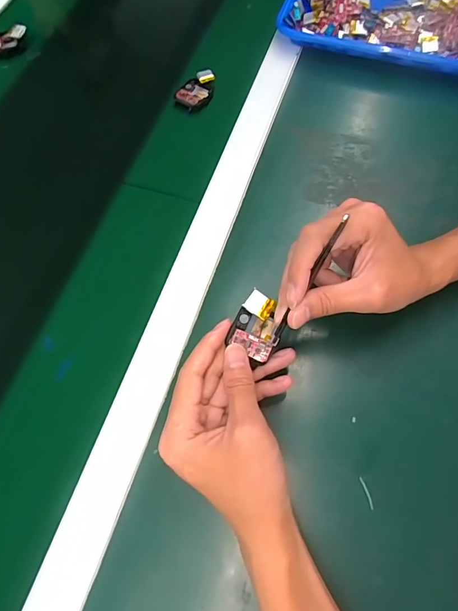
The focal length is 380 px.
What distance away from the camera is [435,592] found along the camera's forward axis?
0.903 ft

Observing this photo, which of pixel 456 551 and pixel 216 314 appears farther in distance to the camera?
pixel 216 314

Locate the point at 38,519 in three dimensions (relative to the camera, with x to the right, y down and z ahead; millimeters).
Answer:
(-187, 210, 413)

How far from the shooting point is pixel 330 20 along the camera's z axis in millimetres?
445

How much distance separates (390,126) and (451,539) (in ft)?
1.335

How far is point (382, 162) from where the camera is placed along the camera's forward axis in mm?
404

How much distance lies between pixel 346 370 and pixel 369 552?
0.428 feet

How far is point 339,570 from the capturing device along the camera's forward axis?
28.2 centimetres

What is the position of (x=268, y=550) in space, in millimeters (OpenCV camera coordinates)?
(26, 148, 245)

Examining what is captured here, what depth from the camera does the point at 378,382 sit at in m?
0.328

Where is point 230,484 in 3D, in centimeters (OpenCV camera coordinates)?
(0.2, 11.1, 25.1)

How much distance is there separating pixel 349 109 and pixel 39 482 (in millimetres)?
543

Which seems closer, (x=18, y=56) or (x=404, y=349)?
(x=404, y=349)

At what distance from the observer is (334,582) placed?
27.8 cm

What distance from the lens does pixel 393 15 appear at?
42.8 centimetres

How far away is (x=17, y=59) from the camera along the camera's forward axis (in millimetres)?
527

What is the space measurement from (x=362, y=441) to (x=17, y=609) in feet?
1.051

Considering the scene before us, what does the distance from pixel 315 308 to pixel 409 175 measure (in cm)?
23.2

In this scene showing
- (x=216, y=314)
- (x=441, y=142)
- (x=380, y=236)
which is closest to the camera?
(x=380, y=236)

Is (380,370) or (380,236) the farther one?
(380,370)

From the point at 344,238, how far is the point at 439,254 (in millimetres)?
97

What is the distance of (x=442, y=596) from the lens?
0.903 ft

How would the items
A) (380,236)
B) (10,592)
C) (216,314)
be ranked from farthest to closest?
(216,314), (10,592), (380,236)
